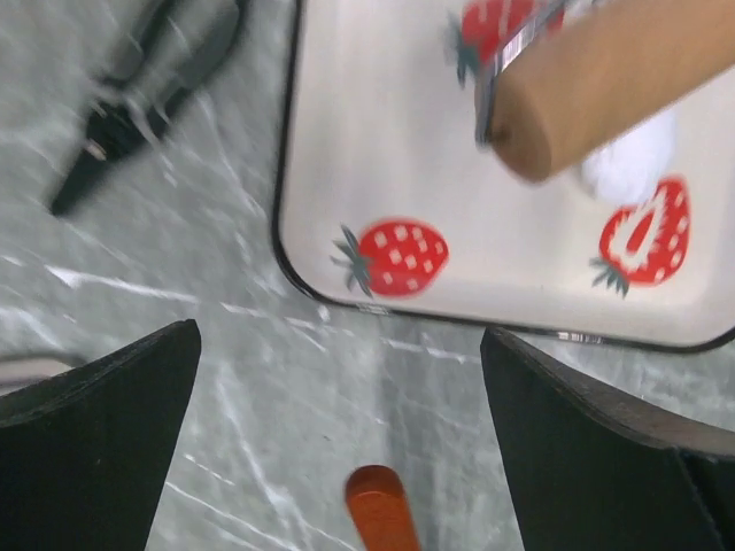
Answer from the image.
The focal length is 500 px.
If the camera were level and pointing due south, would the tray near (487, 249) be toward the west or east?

west

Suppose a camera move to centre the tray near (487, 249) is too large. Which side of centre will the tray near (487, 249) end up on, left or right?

left

